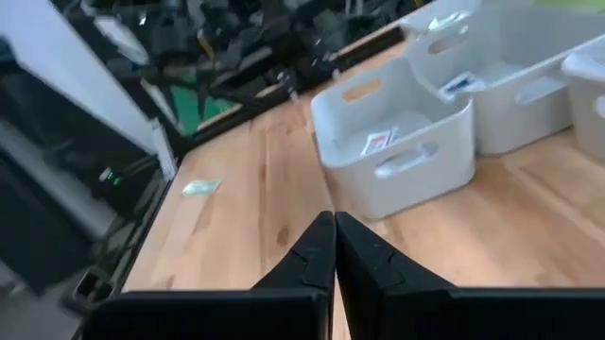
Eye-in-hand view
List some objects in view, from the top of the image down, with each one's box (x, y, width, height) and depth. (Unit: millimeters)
white plastic bin: [406, 6, 199, 148], 411 mm
small white packet: [428, 10, 42, 21], 520 mm
white plastic bin: [311, 58, 164, 161], 265 mm
small white packet: [440, 72, 45, 28], 424 mm
small white packet: [361, 131, 29, 25], 404 mm
small white packet: [182, 180, 39, 17], 568 mm

